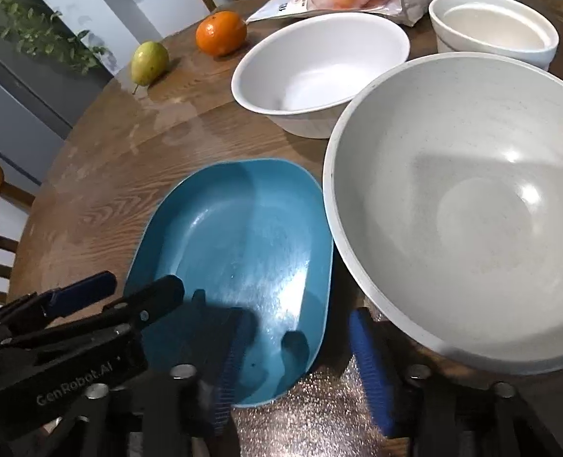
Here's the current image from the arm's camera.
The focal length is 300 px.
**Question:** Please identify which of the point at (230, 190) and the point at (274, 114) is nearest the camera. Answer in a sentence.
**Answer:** Between the point at (230, 190) and the point at (274, 114), the one more in the foreground is the point at (274, 114).

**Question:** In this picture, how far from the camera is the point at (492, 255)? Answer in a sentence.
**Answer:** The camera is separated from the point at (492, 255) by 11.5 cm.

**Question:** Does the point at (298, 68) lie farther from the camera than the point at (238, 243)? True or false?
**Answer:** true

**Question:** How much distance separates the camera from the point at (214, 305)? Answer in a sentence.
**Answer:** Seen from the camera, the point at (214, 305) lies at a depth of 16.6 cm.

